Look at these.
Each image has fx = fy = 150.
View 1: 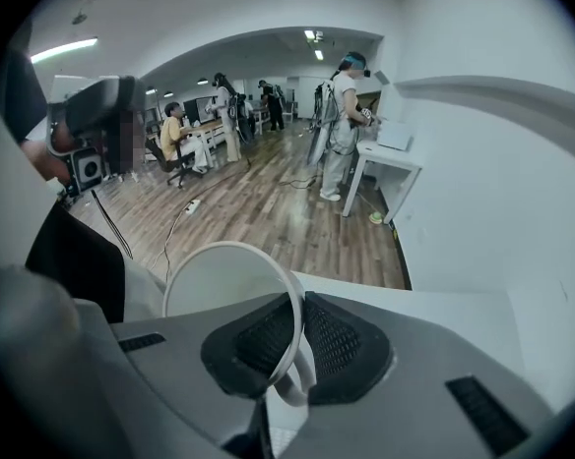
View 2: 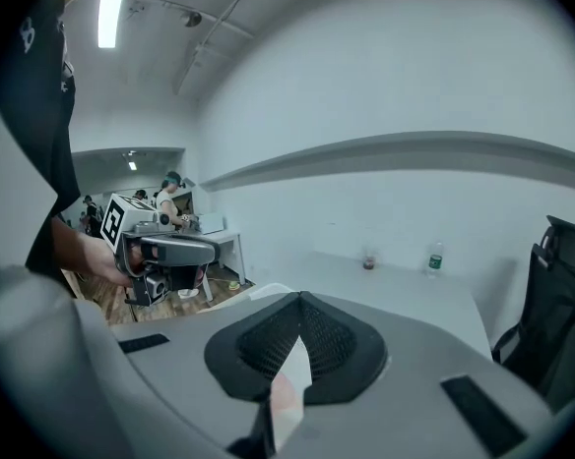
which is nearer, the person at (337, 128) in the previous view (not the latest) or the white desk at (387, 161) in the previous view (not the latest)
The white desk is closer to the camera.
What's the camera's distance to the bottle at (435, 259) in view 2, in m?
That's 0.55 meters.
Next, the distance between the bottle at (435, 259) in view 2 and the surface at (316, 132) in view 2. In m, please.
They're about 0.97 meters apart.
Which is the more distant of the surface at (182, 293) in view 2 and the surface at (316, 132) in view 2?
The surface at (182, 293) in view 2 is deeper.
